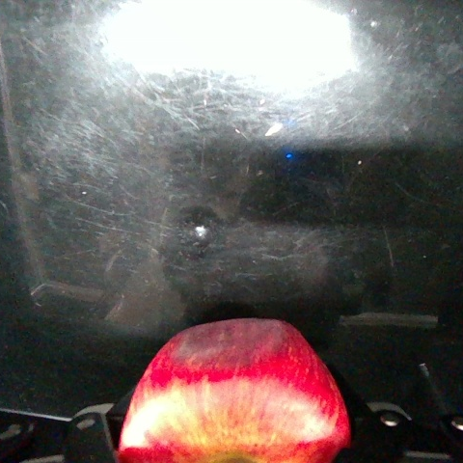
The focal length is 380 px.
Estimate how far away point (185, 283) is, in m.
0.157
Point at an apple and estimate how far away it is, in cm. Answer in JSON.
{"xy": [237, 391], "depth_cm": 9.3}
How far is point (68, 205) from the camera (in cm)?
15.0
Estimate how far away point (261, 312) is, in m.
0.158
